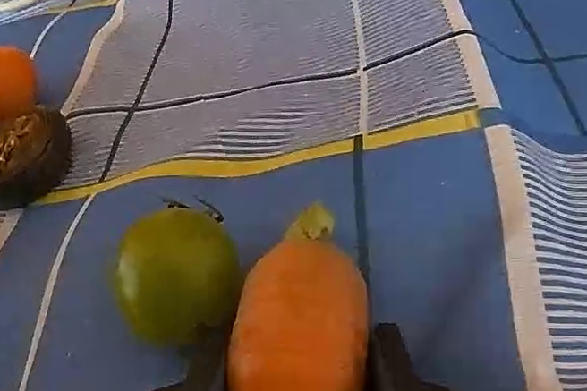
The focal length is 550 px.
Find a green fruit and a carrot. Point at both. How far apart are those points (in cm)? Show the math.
Green fruit: pixel (177, 267), depth ≈ 12.2 cm
Carrot: pixel (302, 323), depth ≈ 10.3 cm
Difference across the image ≈ 2.9 cm
Depth difference = 12.2 - 10.3 = 1.9 cm
Straight-line distance = √(difference across the image² + depth difference²) = √(2.9² + 1.9²) = 3.5 cm
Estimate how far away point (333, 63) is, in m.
0.20
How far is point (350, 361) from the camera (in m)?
0.10
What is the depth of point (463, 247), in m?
0.13
